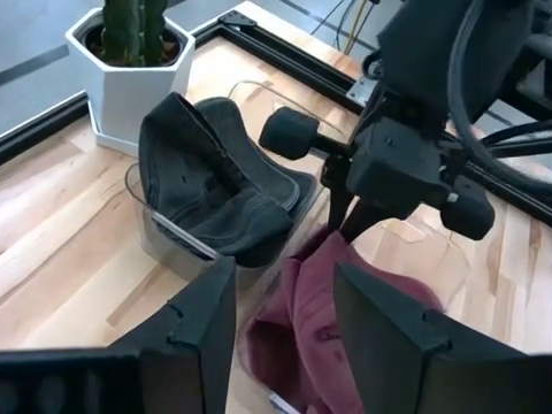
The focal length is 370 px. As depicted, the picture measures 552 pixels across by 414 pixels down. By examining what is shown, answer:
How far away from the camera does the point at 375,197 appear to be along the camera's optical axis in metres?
0.24

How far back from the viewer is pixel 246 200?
1.417ft

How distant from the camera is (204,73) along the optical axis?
2.167 ft

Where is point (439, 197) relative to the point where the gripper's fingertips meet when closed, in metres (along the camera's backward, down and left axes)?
(-0.143, -0.026, -0.104)

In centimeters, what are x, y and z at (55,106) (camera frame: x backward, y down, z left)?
(-49.3, -13.8, 30.3)

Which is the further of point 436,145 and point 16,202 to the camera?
point 16,202

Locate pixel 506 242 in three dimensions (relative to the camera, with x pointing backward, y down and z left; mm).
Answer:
(-625, 57, -376)

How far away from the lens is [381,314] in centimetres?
7.6

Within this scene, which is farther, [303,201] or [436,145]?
[303,201]

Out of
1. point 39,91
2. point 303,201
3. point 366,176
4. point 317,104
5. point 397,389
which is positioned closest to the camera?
point 397,389

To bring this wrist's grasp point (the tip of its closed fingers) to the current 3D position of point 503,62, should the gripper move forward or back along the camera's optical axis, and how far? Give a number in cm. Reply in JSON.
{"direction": "forward", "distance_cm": 9.1}

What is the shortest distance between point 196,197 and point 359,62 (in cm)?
58.2

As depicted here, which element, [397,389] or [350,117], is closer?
[397,389]

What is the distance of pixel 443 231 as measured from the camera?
594 millimetres

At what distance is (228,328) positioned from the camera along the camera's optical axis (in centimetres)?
8.6

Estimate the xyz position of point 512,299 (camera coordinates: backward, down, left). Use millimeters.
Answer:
(-551, 134, -341)

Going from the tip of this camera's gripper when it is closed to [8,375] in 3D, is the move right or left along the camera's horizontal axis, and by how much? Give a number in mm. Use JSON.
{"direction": "left", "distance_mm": 30}

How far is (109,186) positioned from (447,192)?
386 mm

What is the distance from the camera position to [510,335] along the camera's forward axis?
0.51 metres

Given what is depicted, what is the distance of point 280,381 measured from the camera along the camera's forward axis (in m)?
0.35

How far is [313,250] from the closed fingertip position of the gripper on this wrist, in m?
0.22

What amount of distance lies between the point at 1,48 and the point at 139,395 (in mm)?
2394

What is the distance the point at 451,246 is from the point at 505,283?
0.301 feet

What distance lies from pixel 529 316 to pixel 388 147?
46.4 cm

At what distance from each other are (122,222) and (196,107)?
16.3 cm

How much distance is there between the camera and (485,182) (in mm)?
696

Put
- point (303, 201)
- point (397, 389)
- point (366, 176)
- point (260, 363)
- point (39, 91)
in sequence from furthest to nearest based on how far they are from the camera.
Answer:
point (39, 91) → point (303, 201) → point (260, 363) → point (366, 176) → point (397, 389)
